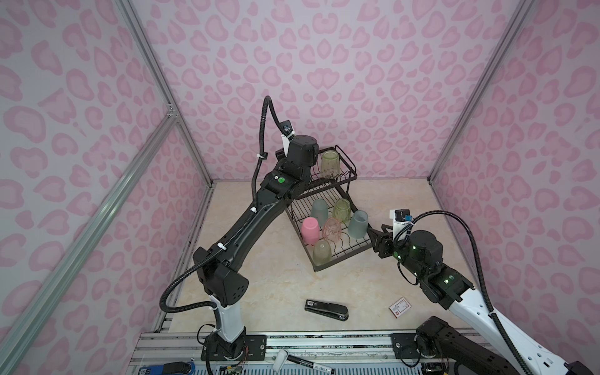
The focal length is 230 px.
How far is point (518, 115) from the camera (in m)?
0.768
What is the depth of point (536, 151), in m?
0.709
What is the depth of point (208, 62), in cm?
83.7
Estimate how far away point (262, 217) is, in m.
0.498
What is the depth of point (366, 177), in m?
1.262
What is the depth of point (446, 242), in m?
1.000
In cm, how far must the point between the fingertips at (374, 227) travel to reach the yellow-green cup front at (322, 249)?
21.3
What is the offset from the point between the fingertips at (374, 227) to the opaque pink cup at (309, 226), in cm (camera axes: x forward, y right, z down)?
14.4, -20.8, 1.4
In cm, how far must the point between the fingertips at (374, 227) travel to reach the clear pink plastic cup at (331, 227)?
25.1
